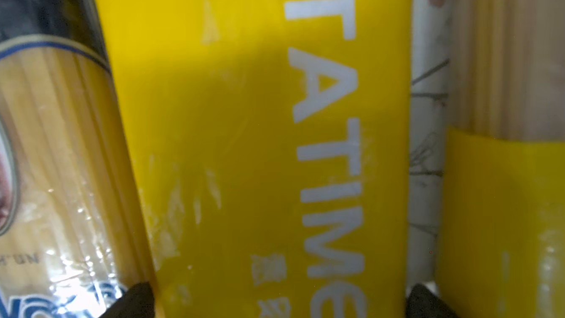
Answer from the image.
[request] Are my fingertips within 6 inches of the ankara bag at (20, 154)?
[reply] Yes.
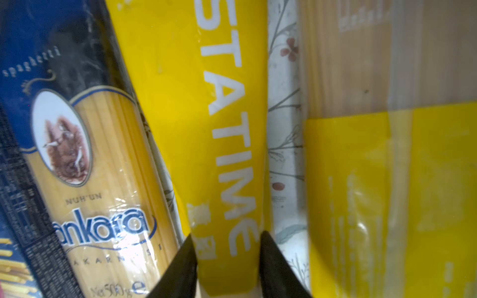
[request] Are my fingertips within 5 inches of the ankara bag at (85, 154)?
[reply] Yes.
